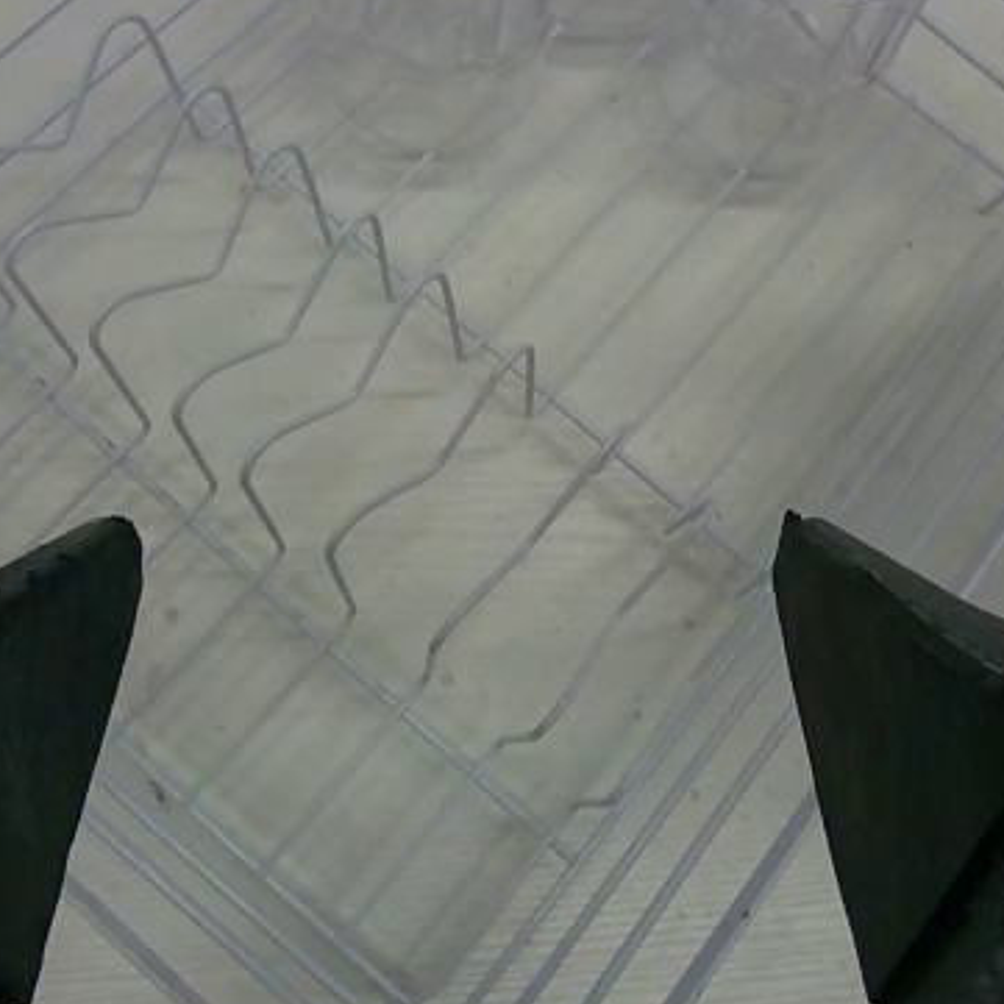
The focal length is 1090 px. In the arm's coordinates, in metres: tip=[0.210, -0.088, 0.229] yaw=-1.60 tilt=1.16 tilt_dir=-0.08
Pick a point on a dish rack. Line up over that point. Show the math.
Dish rack: pixel (454, 435)
Spot straight below the gripper: (392, 704)
Error right in the image ≈ 0.018 m
Error up in the image ≈ 0.090 m
Image right, in the arm's axes = (cos(yaw), sin(yaw)) = (cos(-1.60), sin(-1.60)) = (-0.029, -1.000)
Image up, in the arm's axes = (-sin(yaw), cos(yaw)) = (1.000, -0.029)
Move = error right × image right + error up × image up = 0.018 × (-0.029, -1.000) + 0.090 × (1.000, -0.029) = (0.089, -0.021) m
Goal = tip + move = (0.210, -0.088) + (0.089, -0.021) = (0.299, -0.109) m
Length of the move = √(0.089² + (-0.021)²) = 0.091 m
Lined up before the move (within 0.02 m)? 0.091 ≥ 0.02, so no
